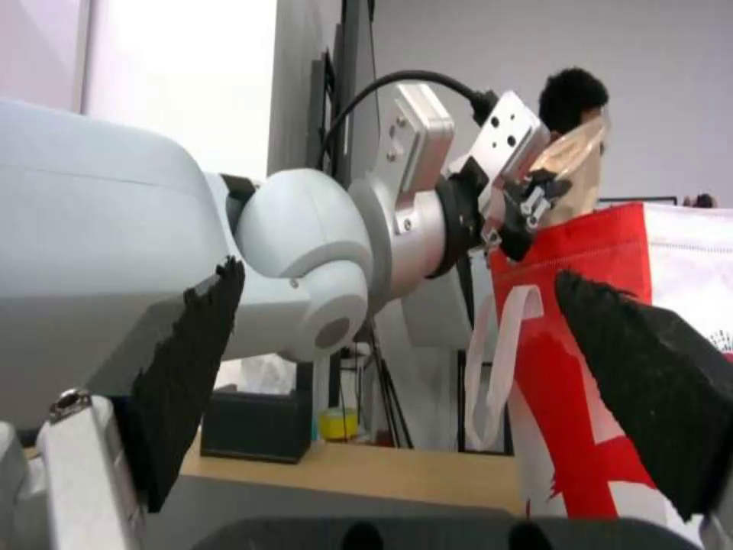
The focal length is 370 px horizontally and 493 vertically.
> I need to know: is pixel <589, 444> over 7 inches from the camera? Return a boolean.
True
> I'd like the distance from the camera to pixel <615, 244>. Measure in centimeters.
Around 24.7 centimeters
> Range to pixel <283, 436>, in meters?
Around 0.722 meters
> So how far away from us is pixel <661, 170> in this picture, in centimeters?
Around 277.5 centimeters
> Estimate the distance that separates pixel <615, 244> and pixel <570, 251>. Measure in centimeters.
Around 3.0 centimeters
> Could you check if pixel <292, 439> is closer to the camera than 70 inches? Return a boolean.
True
